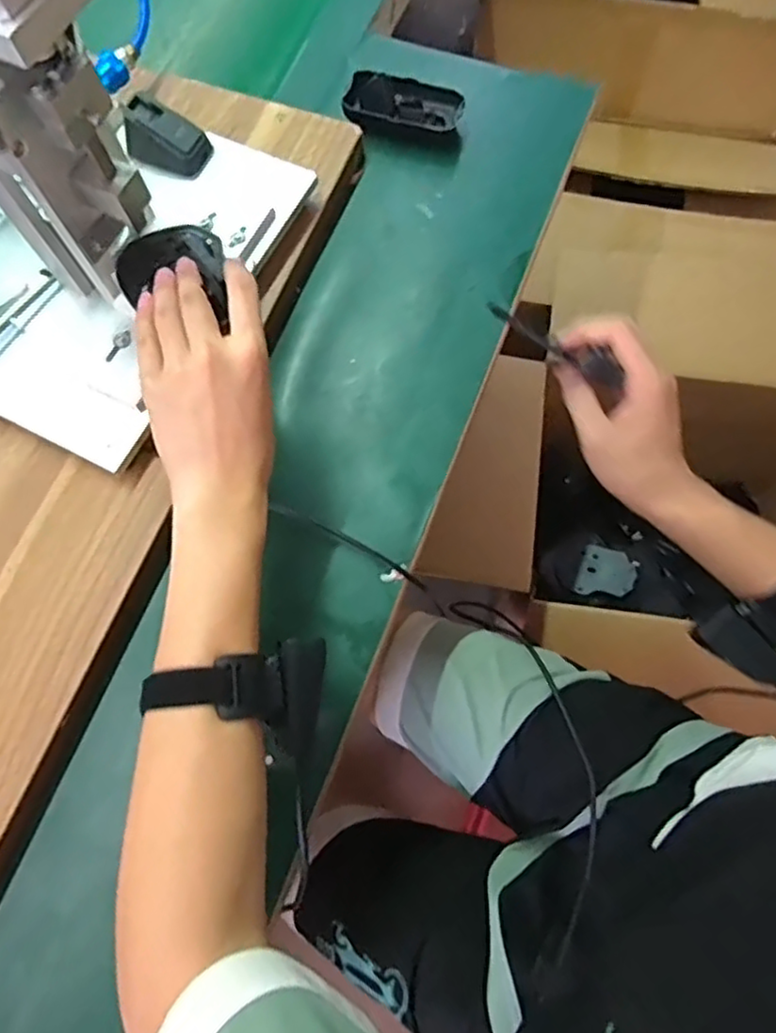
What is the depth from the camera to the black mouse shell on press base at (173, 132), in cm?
54.2
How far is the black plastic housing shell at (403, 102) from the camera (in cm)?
60.9
